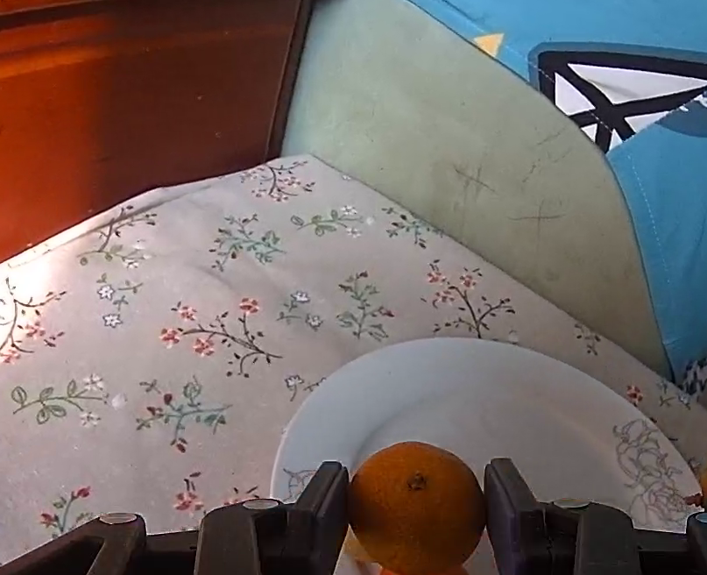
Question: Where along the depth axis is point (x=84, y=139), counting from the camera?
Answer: around 0.334 m

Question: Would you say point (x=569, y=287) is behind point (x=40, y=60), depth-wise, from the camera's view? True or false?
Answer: true

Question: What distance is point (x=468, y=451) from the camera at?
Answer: around 0.287 m

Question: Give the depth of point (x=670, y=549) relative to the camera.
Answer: around 0.086 m

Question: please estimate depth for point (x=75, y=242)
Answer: around 0.345 m

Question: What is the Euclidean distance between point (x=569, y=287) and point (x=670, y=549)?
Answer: around 0.307 m

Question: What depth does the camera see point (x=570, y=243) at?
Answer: around 0.369 m

